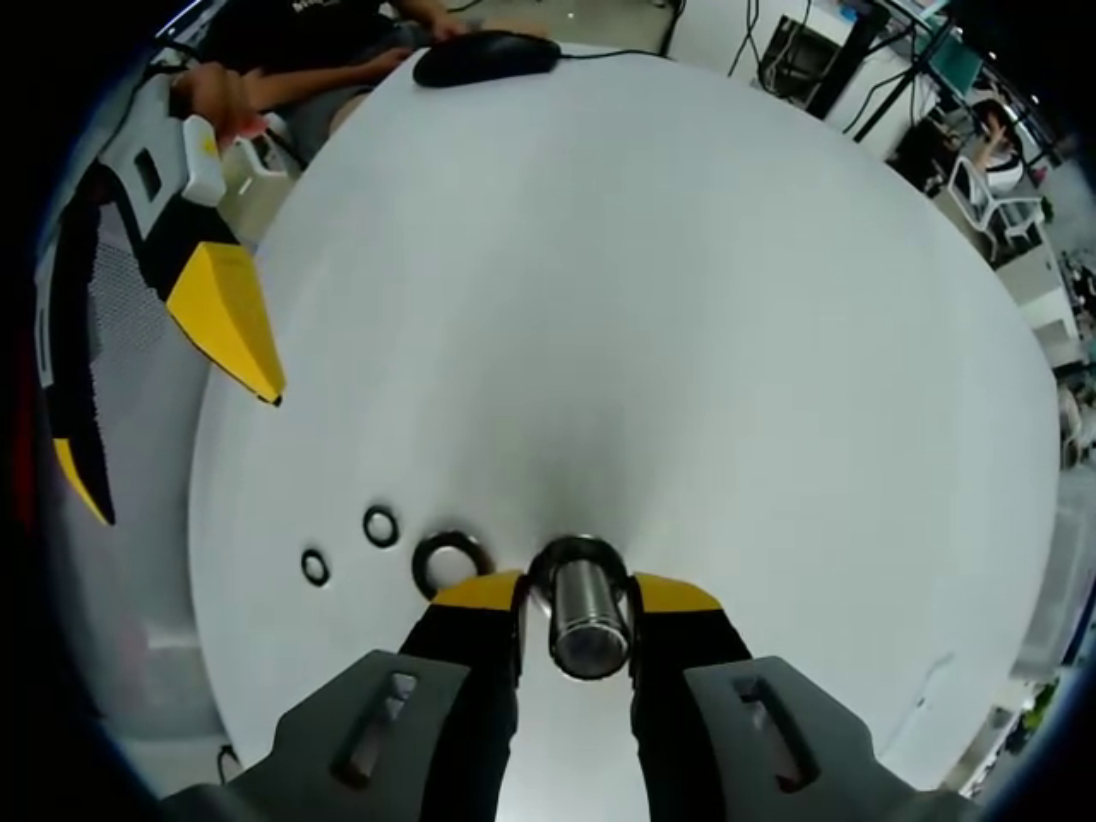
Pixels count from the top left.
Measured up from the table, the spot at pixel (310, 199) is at 0.0 centimeters.
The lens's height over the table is 13.9 centimeters.
